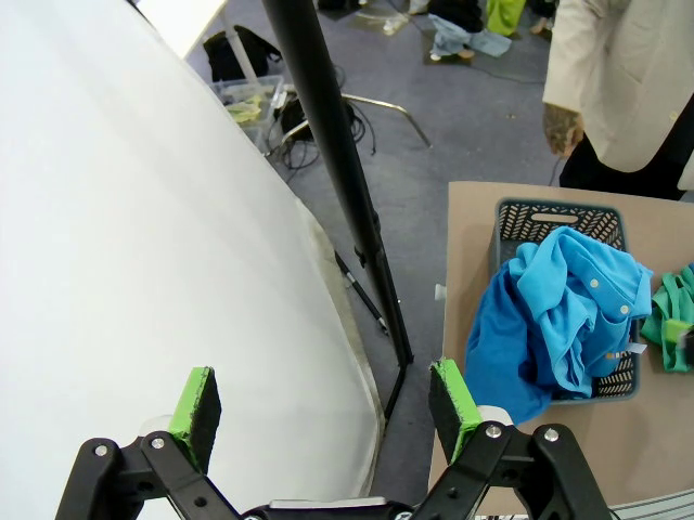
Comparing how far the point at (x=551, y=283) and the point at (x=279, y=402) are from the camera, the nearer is the point at (x=551, y=283).
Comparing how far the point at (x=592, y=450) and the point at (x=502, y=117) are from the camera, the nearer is the point at (x=592, y=450).
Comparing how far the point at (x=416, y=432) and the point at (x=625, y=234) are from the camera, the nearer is the point at (x=625, y=234).
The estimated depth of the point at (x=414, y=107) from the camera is 192.8 centimeters.
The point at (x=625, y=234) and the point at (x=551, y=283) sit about 22.0 centimeters from each other.
